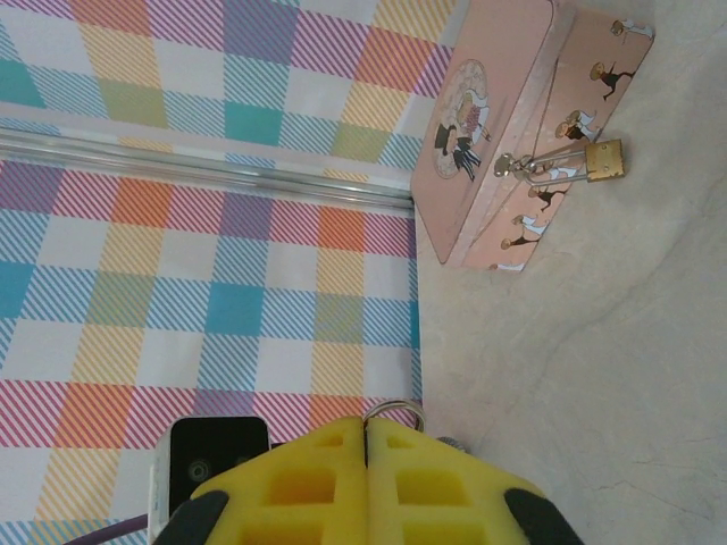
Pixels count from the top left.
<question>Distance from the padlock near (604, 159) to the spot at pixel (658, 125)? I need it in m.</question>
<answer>~0.040 meters.</answer>
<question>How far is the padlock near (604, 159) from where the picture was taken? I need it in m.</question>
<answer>~0.343 meters.</answer>
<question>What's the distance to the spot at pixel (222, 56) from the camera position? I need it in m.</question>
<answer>~0.590 meters.</answer>
